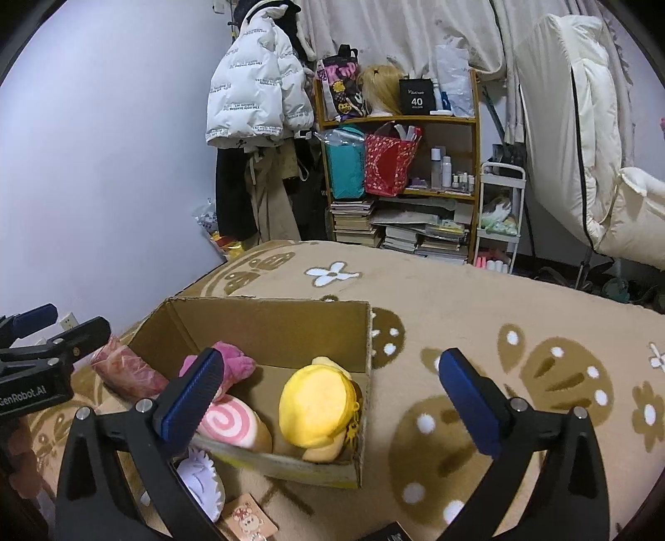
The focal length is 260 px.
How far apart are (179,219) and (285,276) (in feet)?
3.095

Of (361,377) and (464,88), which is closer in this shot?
(361,377)

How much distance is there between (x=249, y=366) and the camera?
262 mm

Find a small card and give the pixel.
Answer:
[247,522]

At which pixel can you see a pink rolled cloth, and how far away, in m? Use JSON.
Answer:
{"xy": [129, 373], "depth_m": 0.173}

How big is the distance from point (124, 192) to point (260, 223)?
707mm

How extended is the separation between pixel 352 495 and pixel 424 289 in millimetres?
338

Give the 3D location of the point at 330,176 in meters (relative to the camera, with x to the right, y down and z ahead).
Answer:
(-0.006, -0.455, 1.114)

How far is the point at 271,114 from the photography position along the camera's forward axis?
78.9cm

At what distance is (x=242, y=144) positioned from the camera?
92.1 centimetres

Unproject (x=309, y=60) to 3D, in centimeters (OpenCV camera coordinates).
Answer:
(-11.3, -109.4, 96.4)

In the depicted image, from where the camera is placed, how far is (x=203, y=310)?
0.267 metres

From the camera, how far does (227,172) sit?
1.032 metres

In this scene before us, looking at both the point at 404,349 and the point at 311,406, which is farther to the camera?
the point at 404,349

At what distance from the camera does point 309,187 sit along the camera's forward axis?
1246 mm

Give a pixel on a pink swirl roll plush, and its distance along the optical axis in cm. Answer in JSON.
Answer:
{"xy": [231, 423], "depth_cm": 19.0}

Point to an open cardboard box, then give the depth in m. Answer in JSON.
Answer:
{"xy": [270, 321], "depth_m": 0.257}

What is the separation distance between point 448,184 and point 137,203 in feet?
4.649

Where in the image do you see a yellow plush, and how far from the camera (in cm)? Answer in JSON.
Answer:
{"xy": [318, 406], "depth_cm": 20.8}

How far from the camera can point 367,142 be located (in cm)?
93.7

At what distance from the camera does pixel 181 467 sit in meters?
0.150

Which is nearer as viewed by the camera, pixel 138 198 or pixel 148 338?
pixel 148 338

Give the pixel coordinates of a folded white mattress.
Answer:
[582, 146]
